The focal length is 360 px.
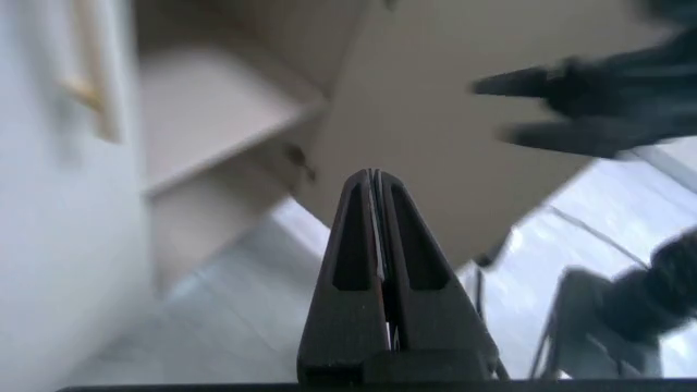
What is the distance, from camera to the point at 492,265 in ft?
3.964

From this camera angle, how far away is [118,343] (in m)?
0.641

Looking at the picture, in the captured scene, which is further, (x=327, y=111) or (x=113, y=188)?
(x=327, y=111)

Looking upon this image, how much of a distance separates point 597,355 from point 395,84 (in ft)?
1.546

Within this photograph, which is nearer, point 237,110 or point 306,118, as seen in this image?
point 237,110

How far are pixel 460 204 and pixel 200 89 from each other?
1.597 ft

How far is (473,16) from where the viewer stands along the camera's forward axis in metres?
0.475

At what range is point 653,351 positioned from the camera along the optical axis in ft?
1.446

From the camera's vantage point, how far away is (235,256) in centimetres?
83.0

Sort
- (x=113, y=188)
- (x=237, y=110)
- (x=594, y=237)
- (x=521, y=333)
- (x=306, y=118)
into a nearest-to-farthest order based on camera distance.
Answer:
1. (x=113, y=188)
2. (x=237, y=110)
3. (x=306, y=118)
4. (x=521, y=333)
5. (x=594, y=237)

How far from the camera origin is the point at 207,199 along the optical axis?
0.758m

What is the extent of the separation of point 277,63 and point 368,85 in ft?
0.633

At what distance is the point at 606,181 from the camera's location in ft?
6.313

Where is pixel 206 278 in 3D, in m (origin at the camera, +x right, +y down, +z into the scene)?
(-0.307, 0.168, 0.773)

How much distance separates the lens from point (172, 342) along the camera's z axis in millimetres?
673

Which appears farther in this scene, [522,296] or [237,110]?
[522,296]

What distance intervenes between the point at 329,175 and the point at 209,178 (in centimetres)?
26.9

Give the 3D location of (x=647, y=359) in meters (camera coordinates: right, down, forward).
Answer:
(0.367, 0.194, 0.431)

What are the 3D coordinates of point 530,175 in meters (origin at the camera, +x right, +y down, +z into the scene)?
(0.286, -0.040, 0.553)

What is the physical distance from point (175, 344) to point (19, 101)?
0.576 m

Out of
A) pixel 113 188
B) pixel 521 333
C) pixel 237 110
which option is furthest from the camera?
pixel 521 333

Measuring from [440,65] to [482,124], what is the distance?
0.367ft

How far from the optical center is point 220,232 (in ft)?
2.390
